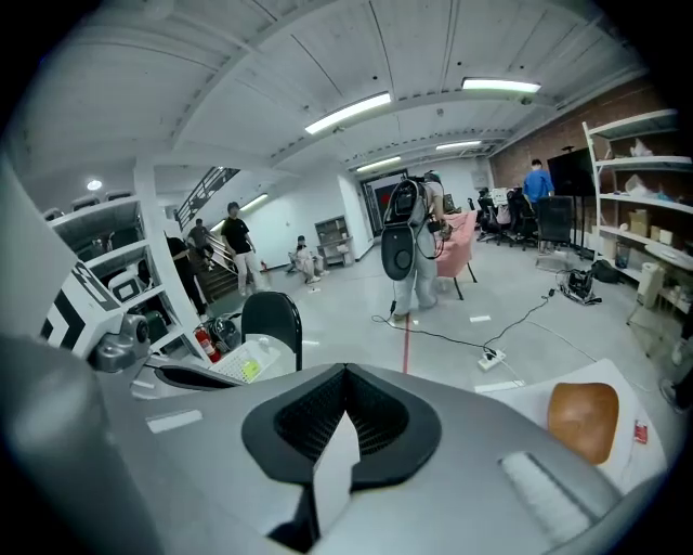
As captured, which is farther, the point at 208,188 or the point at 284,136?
the point at 208,188

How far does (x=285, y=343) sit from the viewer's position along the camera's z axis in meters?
0.55

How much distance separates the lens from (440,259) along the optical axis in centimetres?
154.3

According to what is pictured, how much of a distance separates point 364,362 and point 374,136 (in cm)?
432.6

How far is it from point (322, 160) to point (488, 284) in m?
4.46

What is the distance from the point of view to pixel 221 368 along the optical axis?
0.51 meters

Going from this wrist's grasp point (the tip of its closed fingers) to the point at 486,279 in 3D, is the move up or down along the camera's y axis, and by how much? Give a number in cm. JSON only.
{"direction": "up", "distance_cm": 10.1}

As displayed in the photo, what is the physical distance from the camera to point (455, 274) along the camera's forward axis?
151.5 cm

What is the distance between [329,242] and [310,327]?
2.87 meters

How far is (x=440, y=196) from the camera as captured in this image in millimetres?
1198

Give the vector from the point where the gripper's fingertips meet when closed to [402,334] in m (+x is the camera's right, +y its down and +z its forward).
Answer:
(0.485, 0.389, 1.225)

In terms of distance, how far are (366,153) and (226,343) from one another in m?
5.19

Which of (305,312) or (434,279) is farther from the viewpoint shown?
(305,312)

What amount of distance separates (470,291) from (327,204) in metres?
3.74

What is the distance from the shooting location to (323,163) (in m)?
3.68

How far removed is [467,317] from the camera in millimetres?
1244

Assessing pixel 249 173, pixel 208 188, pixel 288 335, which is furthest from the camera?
pixel 208 188

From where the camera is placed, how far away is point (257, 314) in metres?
0.66

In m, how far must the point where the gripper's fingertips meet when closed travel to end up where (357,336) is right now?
1.44

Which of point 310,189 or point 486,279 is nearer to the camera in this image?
point 486,279

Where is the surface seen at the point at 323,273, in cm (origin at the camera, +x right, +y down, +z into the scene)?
(-55.5, -21.7, 386.9)

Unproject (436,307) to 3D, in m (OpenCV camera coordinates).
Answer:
(0.914, 0.247, 1.526)

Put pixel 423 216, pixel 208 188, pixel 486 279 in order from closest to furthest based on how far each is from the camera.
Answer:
pixel 423 216
pixel 486 279
pixel 208 188

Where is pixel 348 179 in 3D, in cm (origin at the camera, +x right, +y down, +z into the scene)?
(4.8, -310.5, 443.8)

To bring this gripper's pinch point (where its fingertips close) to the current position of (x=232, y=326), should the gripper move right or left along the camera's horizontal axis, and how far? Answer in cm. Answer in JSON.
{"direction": "left", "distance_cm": 140.6}

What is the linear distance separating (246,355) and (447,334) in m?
1.35

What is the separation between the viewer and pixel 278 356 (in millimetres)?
489
